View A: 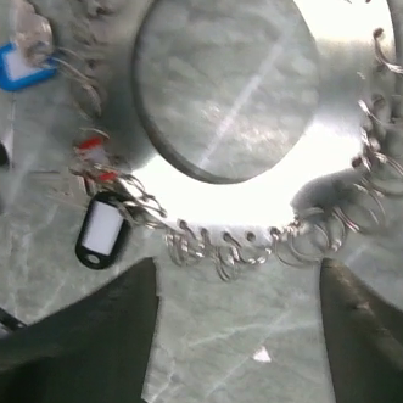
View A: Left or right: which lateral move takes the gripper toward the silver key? Left.
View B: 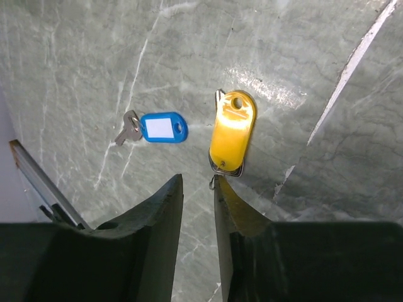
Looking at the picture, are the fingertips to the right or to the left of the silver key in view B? Right.
